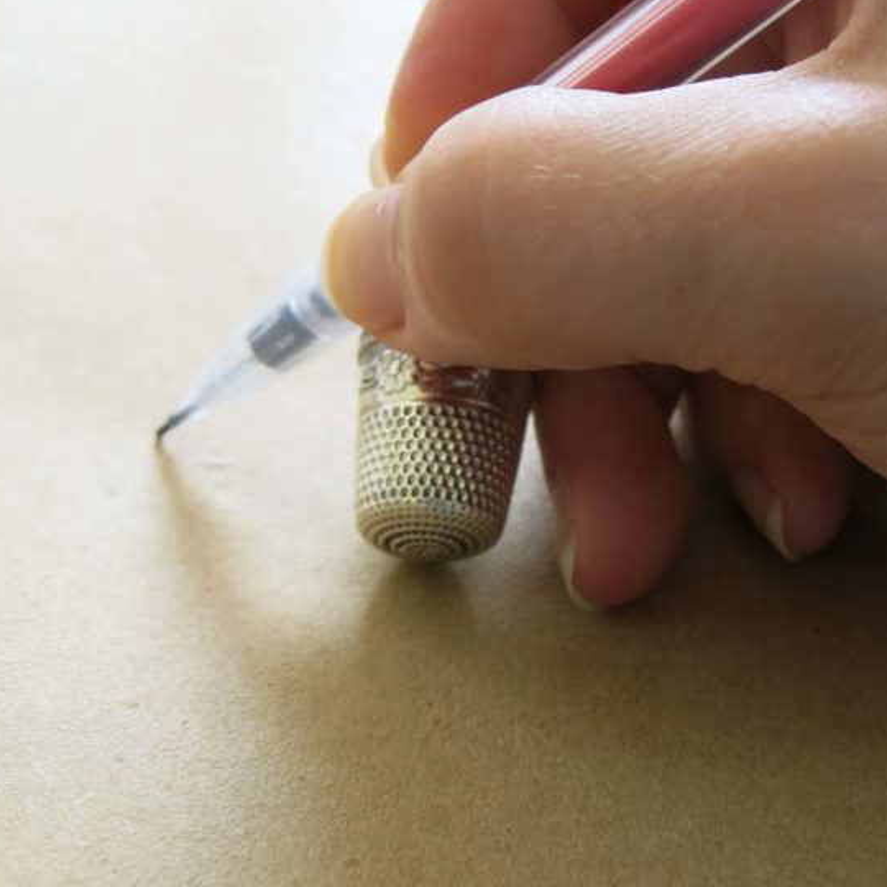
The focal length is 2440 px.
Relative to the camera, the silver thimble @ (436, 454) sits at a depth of 23.5 cm.
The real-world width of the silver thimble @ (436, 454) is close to 1.6 cm.
